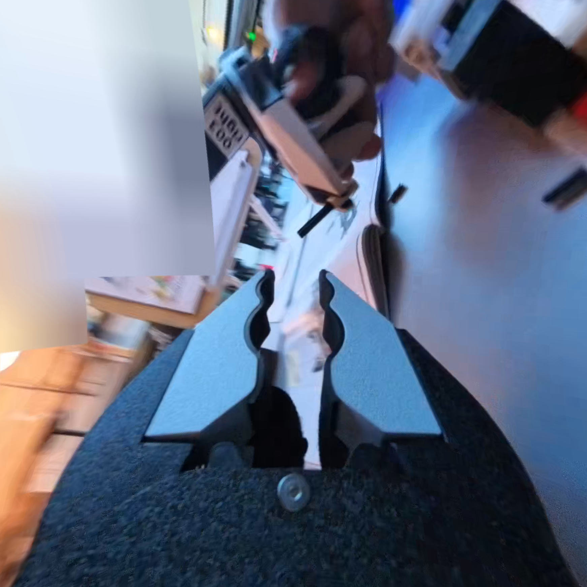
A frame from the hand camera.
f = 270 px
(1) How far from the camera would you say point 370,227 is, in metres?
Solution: 0.218
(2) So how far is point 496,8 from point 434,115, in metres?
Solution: 0.164
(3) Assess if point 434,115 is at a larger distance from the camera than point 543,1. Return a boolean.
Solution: true
